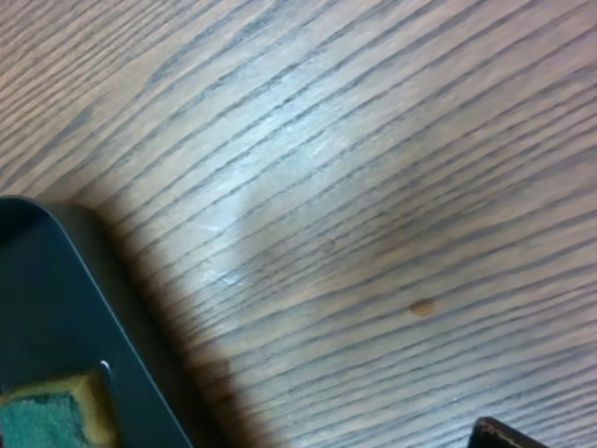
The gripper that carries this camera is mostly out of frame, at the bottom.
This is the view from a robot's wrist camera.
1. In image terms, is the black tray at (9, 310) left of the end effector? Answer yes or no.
Yes.
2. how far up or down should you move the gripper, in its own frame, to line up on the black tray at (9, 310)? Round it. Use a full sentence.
The up/down move of the end effector in its own frame that lines it up with the black tray at (9, 310) is 5 centimeters down.
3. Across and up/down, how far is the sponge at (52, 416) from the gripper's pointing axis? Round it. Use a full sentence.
The sideways and vertical offset from the gripper's axis to the sponge at (52, 416) is 8 centimeters left and 8 centimeters down.
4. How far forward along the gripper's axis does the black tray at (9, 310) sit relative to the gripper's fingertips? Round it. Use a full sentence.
The along-axis distance from the fingertips to the black tray at (9, 310) works out to 14 centimeters.
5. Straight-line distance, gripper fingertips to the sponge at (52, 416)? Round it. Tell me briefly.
Distance from the fingertips to the sponge at (52, 416): 16 centimeters.
